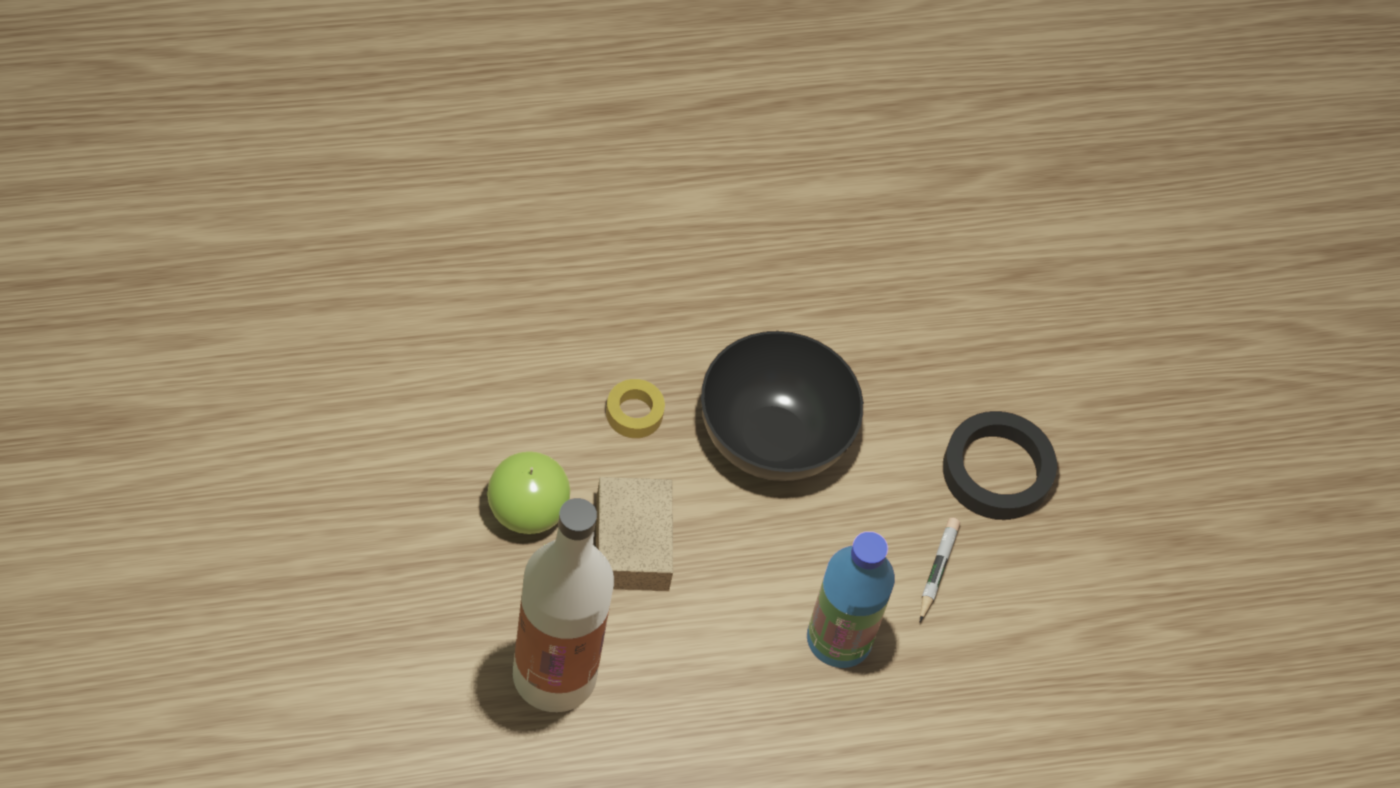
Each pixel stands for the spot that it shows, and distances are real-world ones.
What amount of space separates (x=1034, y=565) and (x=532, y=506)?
0.48m

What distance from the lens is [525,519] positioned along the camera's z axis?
252.5cm

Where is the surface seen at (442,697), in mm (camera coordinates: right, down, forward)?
(-229, 270, 2478)

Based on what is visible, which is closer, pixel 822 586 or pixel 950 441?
pixel 822 586

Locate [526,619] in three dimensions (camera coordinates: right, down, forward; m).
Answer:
(-0.147, 0.192, 2.366)

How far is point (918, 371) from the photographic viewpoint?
106.65 inches

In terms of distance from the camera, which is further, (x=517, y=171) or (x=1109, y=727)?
(x=517, y=171)

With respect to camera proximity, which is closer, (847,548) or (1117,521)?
(847,548)

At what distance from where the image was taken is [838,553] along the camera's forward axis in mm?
2445

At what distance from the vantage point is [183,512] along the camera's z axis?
2.54 m

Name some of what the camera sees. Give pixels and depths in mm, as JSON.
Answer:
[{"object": "bowl", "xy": [781, 405], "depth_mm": 2667}]

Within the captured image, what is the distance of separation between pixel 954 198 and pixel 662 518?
0.51 metres

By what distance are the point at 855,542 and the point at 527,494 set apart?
12.41 inches

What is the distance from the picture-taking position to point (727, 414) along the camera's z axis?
2.65 meters

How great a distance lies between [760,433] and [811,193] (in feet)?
0.95

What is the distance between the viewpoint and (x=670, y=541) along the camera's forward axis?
254.0 centimetres

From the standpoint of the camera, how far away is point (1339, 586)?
103.75 inches

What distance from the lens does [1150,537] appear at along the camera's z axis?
2.64 m
